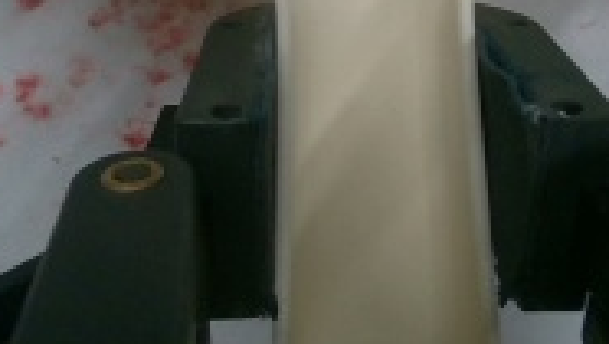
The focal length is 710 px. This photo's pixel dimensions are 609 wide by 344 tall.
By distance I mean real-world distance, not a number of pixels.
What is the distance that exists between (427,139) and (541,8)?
0.039 m

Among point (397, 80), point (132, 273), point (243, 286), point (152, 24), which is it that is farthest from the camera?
point (152, 24)

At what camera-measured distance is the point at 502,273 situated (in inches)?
3.36

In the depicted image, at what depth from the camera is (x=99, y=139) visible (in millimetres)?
127

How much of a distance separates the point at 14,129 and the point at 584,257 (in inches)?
3.82

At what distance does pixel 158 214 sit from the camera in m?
0.067

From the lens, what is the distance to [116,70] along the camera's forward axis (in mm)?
126

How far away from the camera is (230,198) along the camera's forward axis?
77mm

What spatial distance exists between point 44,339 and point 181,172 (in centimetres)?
2.3

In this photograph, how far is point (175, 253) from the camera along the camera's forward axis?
0.207 ft

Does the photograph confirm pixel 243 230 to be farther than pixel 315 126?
No

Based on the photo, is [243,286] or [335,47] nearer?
[243,286]

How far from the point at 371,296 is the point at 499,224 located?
2.3cm

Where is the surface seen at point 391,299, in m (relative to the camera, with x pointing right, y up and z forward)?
(0.012, -0.018, 0.100)

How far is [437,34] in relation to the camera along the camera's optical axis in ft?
0.337

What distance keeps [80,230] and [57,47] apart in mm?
70

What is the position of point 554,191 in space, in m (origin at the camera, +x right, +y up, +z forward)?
(0.027, -0.002, 0.075)

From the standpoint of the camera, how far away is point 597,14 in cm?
12.2

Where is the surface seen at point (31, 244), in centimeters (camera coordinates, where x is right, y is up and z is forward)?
(-4.8, -1.2, 12.8)

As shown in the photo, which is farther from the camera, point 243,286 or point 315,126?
point 315,126

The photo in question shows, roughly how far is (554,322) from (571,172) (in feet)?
0.186

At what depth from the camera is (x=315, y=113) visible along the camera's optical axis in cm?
10.3

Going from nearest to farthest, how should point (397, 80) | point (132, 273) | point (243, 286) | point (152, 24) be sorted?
point (132, 273) → point (243, 286) → point (397, 80) → point (152, 24)
